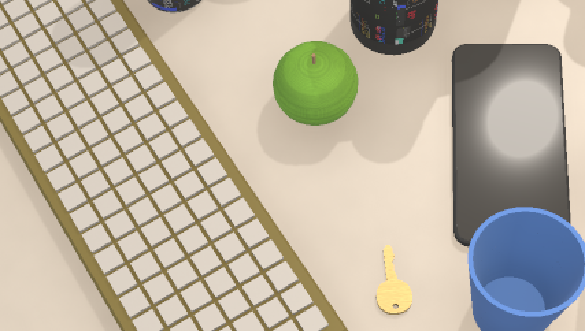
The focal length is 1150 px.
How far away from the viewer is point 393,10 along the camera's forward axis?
0.820m

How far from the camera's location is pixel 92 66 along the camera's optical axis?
2.830 ft

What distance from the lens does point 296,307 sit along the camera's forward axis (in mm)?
769

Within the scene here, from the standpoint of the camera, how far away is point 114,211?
0.807 meters

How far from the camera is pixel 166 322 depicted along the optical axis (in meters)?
0.768

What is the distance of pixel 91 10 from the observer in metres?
0.889

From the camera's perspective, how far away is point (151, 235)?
2.616 feet

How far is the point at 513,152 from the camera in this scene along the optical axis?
32.38 inches

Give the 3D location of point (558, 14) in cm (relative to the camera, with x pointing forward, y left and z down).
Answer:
(88.1, -19.8, -11.3)

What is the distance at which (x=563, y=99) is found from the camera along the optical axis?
84.1cm
